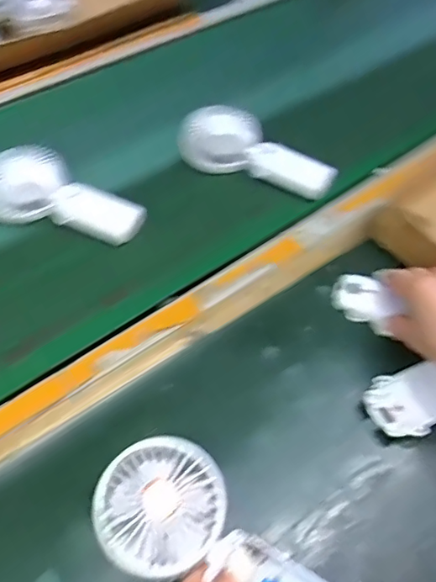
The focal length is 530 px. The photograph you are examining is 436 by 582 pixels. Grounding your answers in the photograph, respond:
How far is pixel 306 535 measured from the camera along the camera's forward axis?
1.396 feet

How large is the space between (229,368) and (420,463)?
16.8 centimetres

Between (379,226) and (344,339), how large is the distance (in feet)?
0.461

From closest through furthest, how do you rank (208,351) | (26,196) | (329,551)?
(329,551)
(208,351)
(26,196)

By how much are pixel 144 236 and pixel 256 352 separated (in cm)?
21.6

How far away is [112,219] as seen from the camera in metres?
0.575

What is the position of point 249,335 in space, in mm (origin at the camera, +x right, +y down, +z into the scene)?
(28, 40, 501)

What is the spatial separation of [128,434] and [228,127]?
14.98 inches

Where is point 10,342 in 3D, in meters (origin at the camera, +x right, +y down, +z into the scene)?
(-0.245, 0.060, 0.625)

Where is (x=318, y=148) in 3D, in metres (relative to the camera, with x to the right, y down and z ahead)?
(0.210, -0.298, 1.108)

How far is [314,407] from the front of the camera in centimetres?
48.0

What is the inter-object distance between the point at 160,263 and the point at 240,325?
169 mm

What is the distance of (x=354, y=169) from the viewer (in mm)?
1092

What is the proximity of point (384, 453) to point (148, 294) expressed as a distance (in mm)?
309

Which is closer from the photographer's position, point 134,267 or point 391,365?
point 391,365

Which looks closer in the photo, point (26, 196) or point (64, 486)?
point (64, 486)

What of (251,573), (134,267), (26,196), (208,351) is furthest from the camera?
(134,267)

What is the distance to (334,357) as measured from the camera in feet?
1.668

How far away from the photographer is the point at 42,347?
2.083 ft

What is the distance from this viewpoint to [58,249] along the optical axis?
0.632 metres

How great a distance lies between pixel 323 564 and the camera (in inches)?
16.34

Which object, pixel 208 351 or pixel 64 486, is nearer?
pixel 64 486

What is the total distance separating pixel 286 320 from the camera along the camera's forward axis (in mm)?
518
